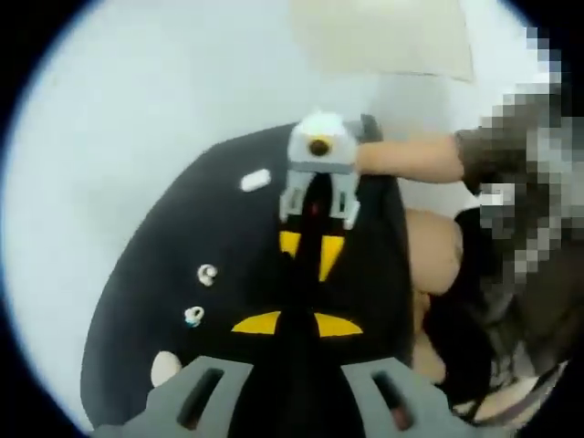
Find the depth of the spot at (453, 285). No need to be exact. roughly 0.24 meters
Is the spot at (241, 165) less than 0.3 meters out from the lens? no
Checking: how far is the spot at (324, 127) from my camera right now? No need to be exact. roughly 0.18 meters
